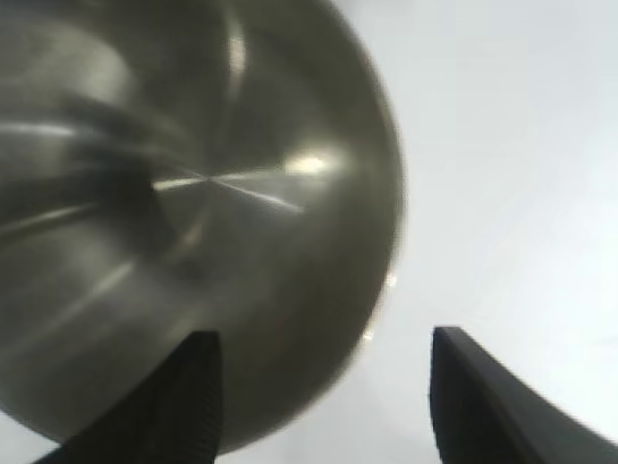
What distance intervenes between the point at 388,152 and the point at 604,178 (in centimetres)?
8.8

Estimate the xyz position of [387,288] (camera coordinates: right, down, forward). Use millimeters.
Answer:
(35, 25, 258)

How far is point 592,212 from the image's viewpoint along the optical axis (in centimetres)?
23.9

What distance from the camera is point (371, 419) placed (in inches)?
10.56

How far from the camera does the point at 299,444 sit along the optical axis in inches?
10.85

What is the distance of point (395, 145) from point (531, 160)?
0.183 ft

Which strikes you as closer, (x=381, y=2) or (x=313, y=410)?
(x=381, y=2)

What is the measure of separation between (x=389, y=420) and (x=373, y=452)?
17mm

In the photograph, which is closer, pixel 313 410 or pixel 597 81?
pixel 597 81

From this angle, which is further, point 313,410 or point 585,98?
point 313,410

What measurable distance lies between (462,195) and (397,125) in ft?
0.133

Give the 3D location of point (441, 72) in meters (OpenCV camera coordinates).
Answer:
(0.055, -0.066, 0.240)

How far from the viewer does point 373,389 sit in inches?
10.46

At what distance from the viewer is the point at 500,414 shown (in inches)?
3.33

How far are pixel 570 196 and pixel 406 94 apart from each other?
3.14 inches

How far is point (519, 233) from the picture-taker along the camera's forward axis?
245mm

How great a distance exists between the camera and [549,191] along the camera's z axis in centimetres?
24.1

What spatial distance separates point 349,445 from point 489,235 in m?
0.116

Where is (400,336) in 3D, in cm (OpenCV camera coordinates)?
(4.1, 4.7, 26.0)

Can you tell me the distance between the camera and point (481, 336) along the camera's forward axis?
0.835ft

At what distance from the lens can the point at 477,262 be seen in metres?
0.250
